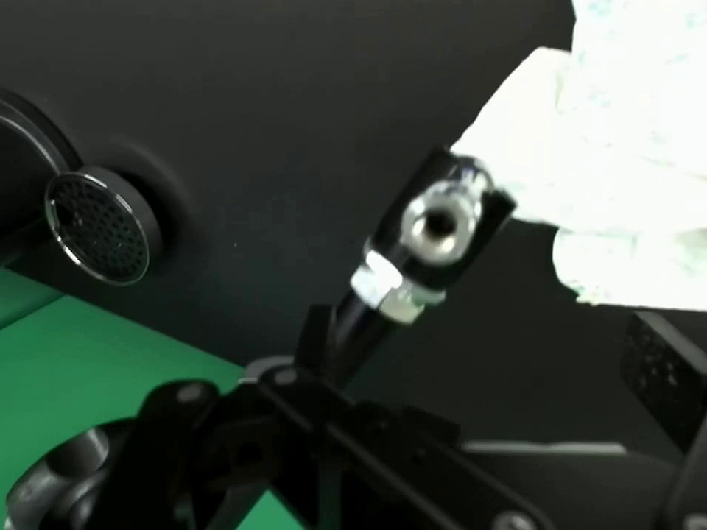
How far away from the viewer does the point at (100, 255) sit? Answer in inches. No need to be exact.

16in.

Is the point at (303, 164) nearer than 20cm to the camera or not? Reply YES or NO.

NO.

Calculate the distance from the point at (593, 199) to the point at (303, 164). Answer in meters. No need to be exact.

0.18m.

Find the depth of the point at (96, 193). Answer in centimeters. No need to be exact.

38cm.

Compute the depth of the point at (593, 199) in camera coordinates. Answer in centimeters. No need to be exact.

22cm.

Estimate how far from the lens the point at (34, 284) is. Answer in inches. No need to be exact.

33in.

